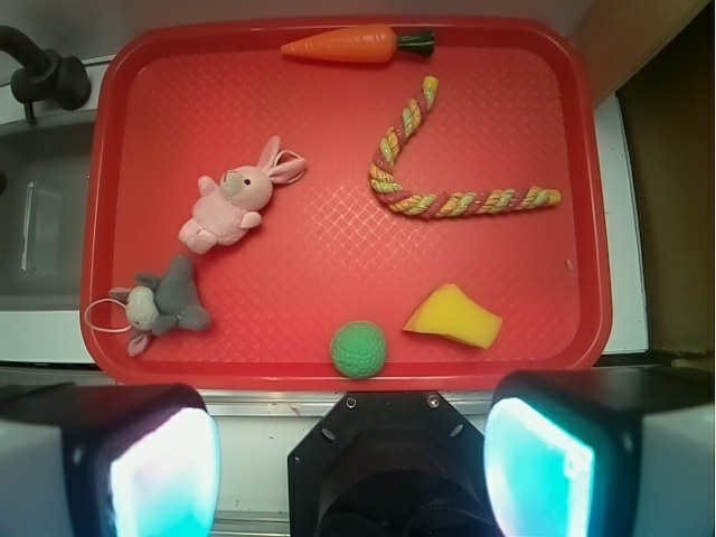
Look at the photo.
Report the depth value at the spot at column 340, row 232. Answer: 30.3cm.
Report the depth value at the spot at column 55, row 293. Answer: 31.2cm.
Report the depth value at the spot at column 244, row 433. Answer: 29.4cm.
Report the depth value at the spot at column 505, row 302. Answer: 29.3cm.
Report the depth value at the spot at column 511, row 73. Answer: 31.3cm.
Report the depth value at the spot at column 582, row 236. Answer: 29.3cm.
